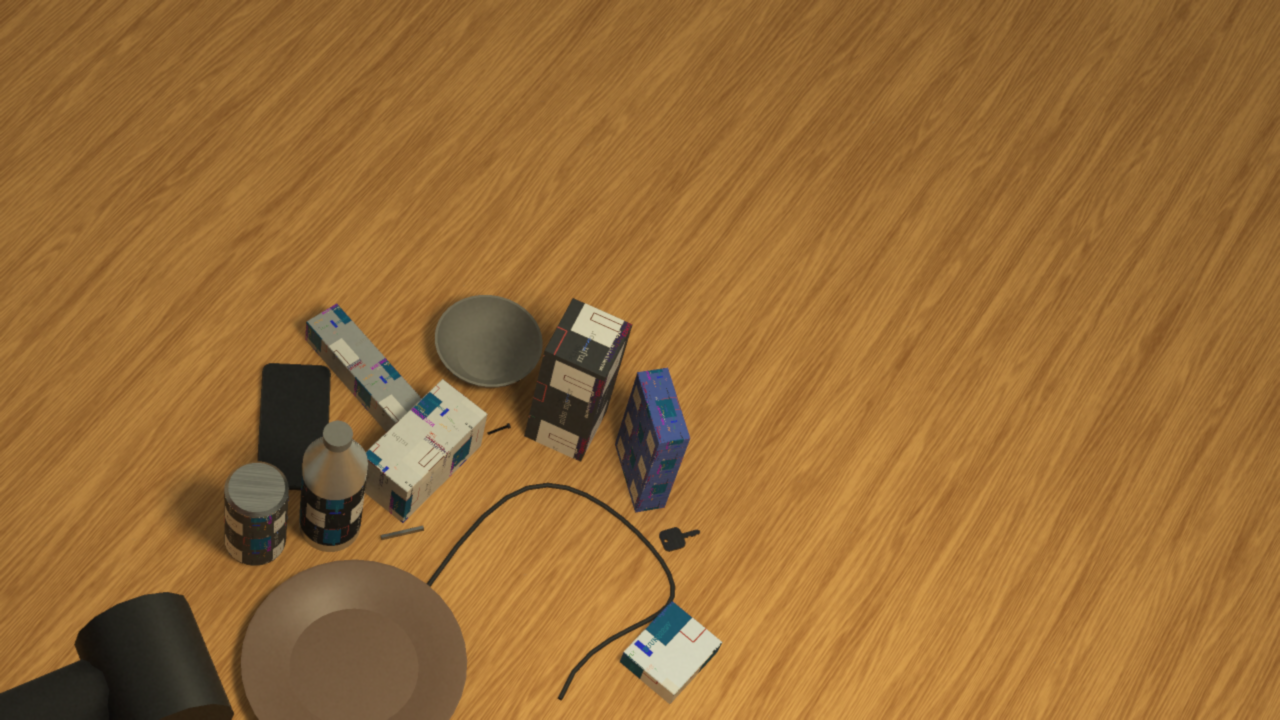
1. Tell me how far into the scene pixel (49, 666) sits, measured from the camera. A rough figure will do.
about 2.2 metres
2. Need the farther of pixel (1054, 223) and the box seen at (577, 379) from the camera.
pixel (1054, 223)
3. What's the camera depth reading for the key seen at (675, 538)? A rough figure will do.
about 2.4 metres
